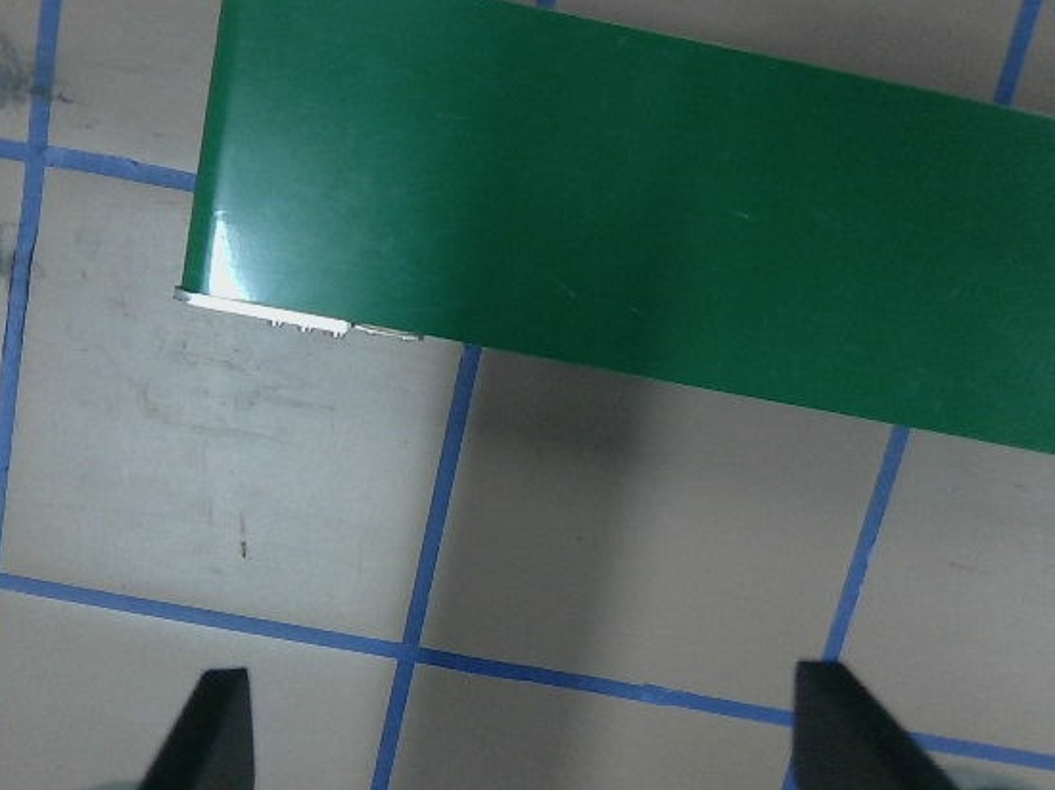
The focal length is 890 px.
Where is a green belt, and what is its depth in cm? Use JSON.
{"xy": [438, 160], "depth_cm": 39.5}
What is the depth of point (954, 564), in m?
0.510
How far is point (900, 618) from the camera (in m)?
0.515
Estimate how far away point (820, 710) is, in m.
0.134
